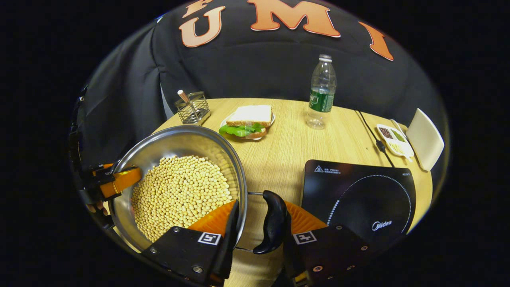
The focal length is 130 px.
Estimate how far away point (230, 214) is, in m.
0.10
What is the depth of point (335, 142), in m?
0.28
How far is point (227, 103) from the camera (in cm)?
51.1
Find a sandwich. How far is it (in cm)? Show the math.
Location: (248, 122)
Edge pixels: (226, 122), (271, 122)
Size in the image = 271 - 226 = 45 px
Physical size ~ 10.8 cm
Distance from the camera = focal length * physical size / size in the image = 130 * 10.8 / 45 = 31.2 cm
